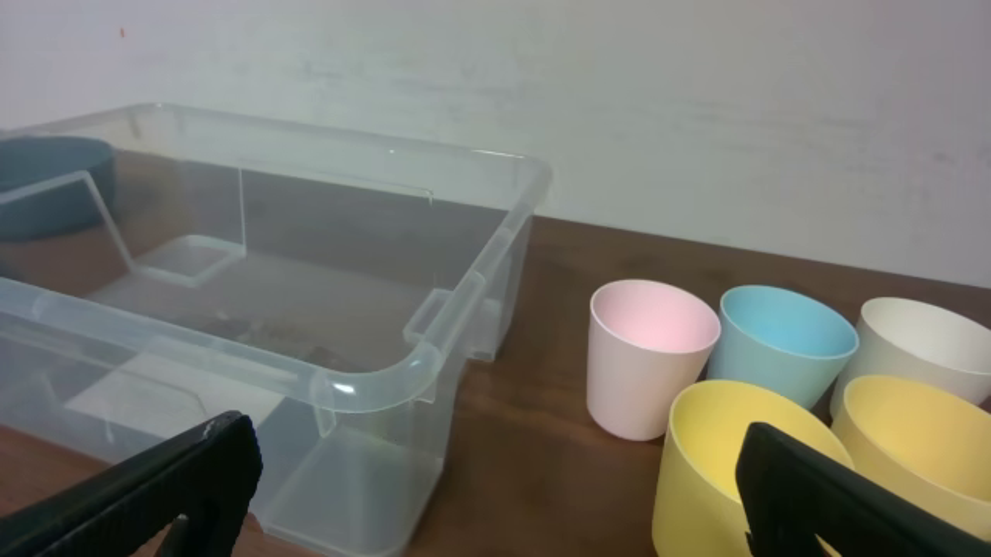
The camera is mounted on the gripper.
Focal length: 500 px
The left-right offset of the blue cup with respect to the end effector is 190 millimetres to the right.
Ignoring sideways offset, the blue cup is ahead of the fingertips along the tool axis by 222 millimetres.
